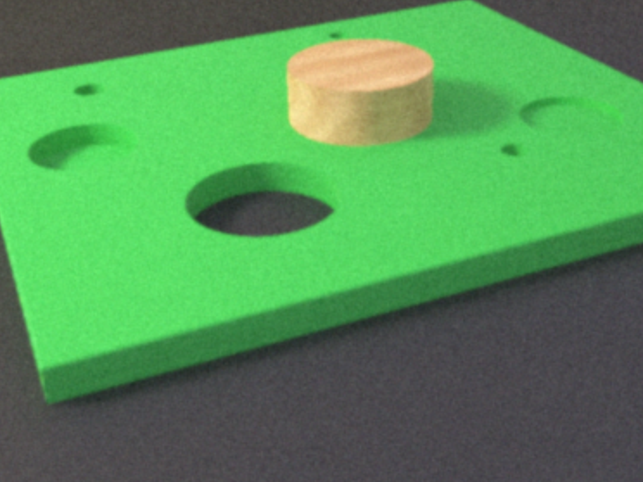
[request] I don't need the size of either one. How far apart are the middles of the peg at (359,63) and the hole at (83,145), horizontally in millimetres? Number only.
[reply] 88
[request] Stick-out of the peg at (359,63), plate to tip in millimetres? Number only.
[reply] 18
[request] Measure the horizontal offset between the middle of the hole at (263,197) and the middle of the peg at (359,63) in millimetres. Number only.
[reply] 61
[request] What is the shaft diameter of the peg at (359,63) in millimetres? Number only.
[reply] 46
